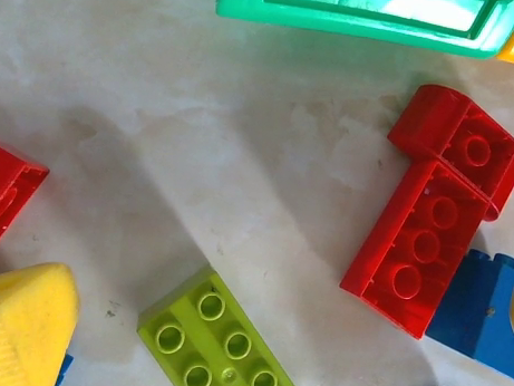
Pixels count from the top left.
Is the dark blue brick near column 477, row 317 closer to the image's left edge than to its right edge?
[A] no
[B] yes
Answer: A
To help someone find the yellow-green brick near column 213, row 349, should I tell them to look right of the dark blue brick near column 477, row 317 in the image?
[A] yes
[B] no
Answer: B
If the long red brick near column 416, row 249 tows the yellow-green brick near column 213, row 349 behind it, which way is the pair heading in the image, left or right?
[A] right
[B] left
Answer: A
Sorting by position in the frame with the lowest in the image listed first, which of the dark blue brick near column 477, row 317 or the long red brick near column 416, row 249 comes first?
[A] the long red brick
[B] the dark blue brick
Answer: B
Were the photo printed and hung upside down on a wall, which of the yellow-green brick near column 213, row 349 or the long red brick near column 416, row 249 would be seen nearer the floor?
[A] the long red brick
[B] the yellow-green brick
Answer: A
